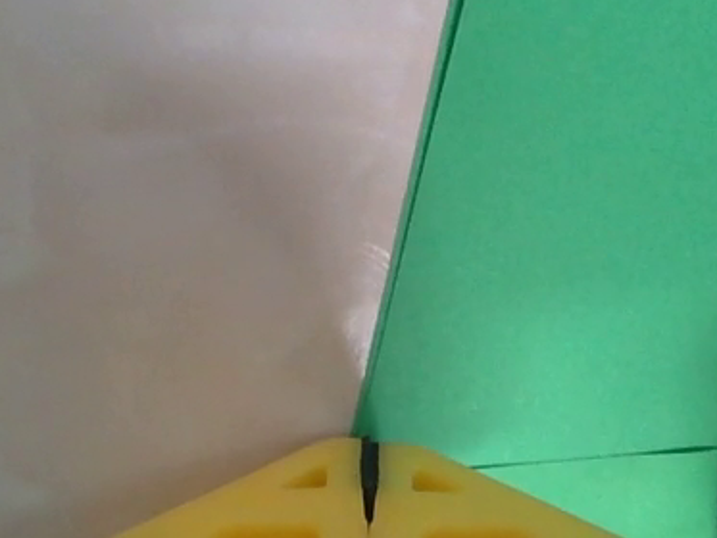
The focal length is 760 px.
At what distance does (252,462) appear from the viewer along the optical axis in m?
0.092

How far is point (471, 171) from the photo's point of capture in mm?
90

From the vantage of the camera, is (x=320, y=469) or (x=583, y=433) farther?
(x=583, y=433)

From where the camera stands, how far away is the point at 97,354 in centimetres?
7.9

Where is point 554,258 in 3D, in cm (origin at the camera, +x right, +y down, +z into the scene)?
(2.6, -0.1, 10.0)

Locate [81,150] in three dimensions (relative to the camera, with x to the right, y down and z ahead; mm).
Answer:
(-26, -11, 72)

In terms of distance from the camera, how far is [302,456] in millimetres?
88

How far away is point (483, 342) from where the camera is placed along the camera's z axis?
0.100 metres

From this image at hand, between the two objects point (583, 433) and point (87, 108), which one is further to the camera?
point (583, 433)

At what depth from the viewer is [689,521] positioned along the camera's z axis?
13.4cm

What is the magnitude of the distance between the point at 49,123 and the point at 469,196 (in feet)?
0.157

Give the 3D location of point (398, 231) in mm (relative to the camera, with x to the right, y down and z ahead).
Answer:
(5, -5, 89)

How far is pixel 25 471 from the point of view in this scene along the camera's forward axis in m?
0.081

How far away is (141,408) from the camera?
84 millimetres

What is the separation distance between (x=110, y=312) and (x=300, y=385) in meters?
0.024

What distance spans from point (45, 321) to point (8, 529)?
0.079 feet

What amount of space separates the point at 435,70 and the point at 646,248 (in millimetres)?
44

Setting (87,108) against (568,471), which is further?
(568,471)

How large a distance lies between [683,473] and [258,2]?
10.4cm

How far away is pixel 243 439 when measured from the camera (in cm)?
9.0
